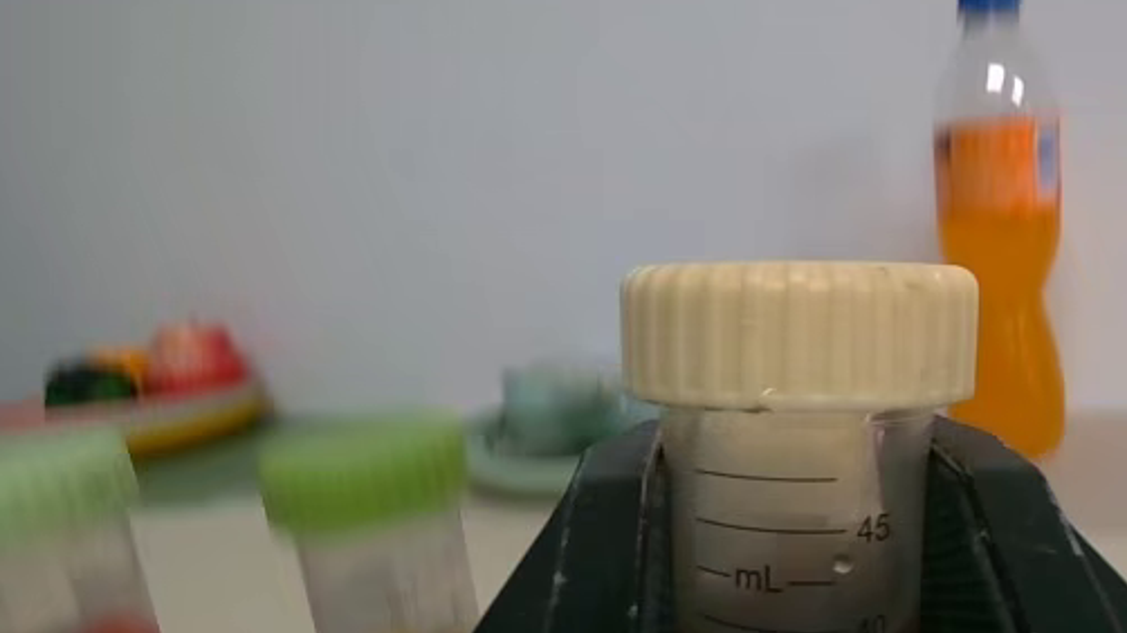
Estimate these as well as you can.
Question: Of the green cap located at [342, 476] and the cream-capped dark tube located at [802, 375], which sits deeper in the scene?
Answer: The green cap

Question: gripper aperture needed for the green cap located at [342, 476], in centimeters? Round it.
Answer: 3 cm

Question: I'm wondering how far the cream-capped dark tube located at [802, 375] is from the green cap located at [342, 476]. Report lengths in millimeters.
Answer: 93 mm

